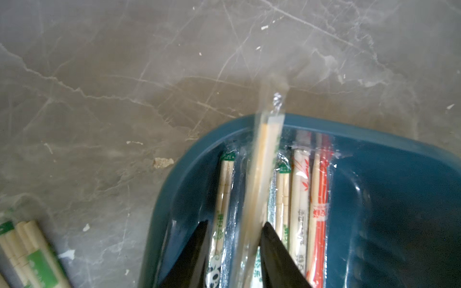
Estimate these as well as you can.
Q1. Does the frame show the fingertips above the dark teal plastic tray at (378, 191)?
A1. no

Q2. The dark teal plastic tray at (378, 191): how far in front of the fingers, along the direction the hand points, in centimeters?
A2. around 2.9 centimeters

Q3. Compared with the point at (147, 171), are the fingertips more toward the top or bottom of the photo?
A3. bottom

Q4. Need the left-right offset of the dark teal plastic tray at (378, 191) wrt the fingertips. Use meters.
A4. right 0.111 meters

